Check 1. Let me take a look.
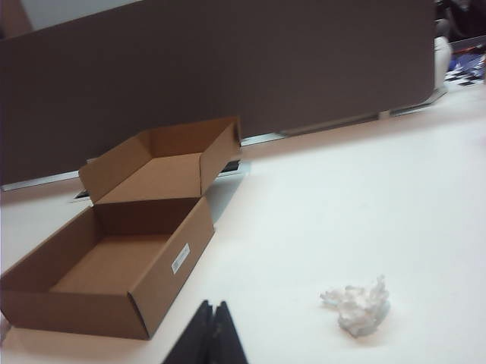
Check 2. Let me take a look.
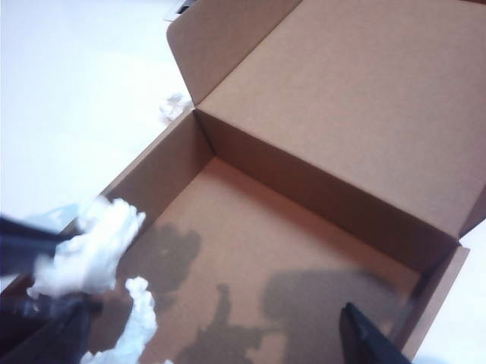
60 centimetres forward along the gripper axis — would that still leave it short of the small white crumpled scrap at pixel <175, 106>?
no
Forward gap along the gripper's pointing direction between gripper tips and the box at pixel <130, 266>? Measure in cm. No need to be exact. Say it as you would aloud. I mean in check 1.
twenty-eight centimetres
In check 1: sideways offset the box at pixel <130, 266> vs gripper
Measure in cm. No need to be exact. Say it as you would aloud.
sixteen centimetres left
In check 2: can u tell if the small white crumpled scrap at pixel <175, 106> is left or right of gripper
left
